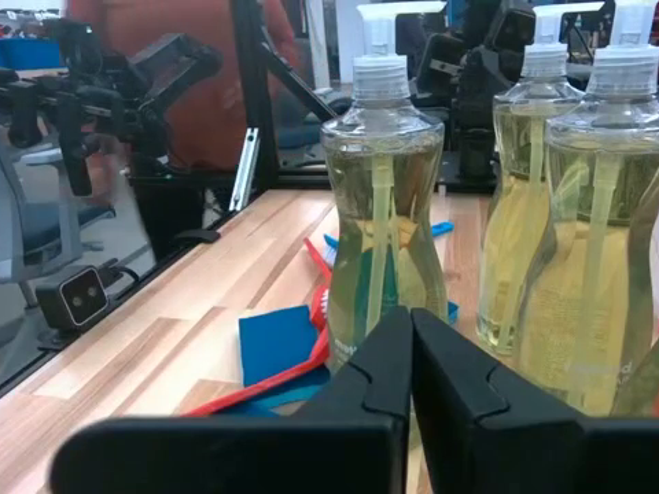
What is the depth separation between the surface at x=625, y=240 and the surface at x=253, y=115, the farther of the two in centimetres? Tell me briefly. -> 54.2 cm more distance.
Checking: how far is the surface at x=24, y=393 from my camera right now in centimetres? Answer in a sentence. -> The surface at x=24, y=393 sits about 35.8 cm away.
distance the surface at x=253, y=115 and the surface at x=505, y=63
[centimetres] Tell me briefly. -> Best guess: 39.7 cm.
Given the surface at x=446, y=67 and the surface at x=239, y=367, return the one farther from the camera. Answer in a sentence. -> The surface at x=446, y=67 is the farther one.
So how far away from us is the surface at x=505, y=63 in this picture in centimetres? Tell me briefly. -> Roughly 48.0 cm from the viewpoint.
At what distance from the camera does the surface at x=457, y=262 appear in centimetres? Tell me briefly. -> Roughly 48.0 cm from the viewpoint.
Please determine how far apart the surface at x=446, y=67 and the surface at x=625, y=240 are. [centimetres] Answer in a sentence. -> It's about 37.0 cm.
